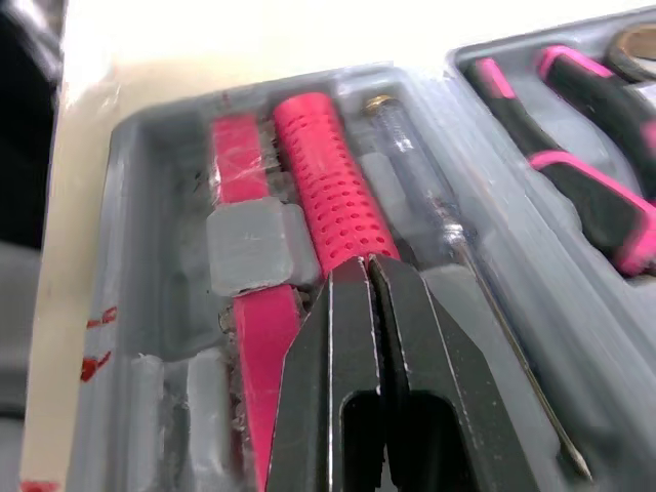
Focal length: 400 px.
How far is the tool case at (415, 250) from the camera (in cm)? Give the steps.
True size: about 13.2 cm
Endpoints: (98, 250), (596, 250)
Apparent size = 596 - 98 = 498 px
Distance = focal length * true size / apparent size = 400 * 13.2 / 498 = 10.6 cm
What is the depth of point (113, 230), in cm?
11.5
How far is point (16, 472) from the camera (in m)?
0.100
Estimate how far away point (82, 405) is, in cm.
8.9
